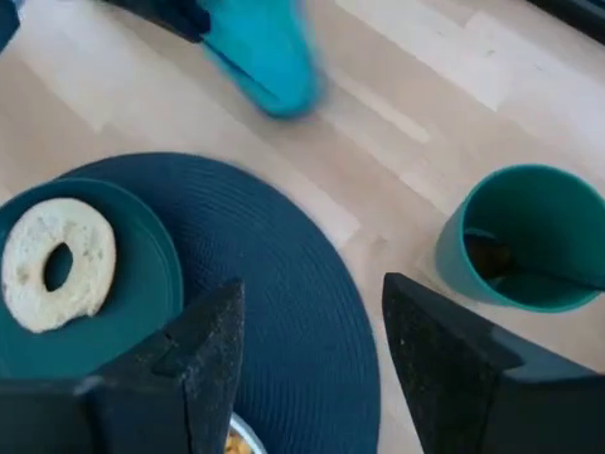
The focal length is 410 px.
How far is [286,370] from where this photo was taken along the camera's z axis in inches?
12.11

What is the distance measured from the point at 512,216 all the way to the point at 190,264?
0.238 metres

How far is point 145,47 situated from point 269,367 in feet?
1.037

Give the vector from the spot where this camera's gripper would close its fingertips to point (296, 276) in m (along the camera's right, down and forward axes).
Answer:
(-0.008, 0.021, 0.212)

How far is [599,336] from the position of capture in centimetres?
30.3

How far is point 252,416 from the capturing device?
303mm

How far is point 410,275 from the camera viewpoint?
32.0 cm

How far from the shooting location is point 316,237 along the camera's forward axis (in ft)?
1.076

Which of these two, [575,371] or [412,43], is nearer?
[575,371]

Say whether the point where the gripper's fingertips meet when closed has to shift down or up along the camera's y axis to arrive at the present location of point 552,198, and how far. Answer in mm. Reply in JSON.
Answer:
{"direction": "up", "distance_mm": 34}

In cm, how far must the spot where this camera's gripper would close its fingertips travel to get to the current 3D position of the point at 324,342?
21.2

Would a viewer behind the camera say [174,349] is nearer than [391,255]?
Yes

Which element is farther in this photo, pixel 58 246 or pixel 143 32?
pixel 143 32

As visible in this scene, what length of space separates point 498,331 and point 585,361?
0.947 feet

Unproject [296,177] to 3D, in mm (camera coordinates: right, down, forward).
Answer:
(-5, -42, 343)

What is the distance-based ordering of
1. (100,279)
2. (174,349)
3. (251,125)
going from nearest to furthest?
(174,349), (100,279), (251,125)

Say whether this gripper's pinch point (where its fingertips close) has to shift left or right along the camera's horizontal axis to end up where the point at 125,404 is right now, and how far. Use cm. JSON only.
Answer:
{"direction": "left", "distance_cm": 1.9}

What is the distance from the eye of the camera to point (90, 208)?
0.324 m

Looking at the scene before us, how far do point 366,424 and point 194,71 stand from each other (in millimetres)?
330

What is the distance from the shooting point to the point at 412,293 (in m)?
0.093

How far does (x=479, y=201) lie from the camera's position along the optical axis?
267mm

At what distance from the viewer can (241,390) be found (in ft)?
1.007

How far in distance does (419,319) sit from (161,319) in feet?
0.891

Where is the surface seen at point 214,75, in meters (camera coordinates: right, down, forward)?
(-0.081, -0.140, 0.370)

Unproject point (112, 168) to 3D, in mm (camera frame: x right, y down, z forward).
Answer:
(-171, -53, 355)

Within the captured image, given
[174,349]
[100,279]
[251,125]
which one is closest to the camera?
[174,349]

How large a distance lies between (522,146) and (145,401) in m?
0.360
